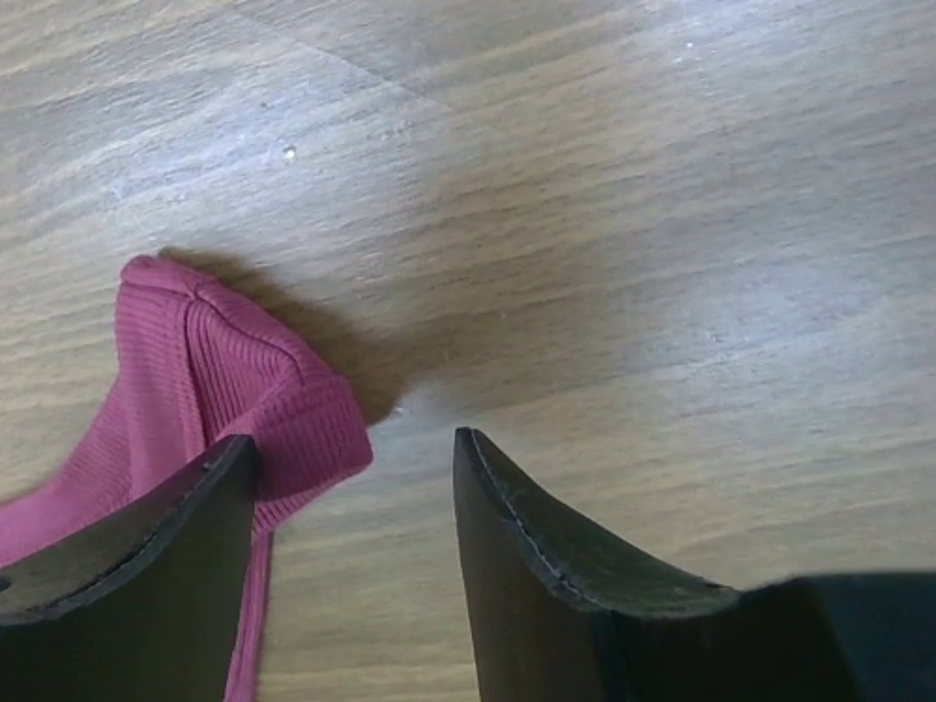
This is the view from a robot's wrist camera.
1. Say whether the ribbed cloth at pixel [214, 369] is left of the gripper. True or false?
True.
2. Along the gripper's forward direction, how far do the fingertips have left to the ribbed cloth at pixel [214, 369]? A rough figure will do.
3 centimeters.
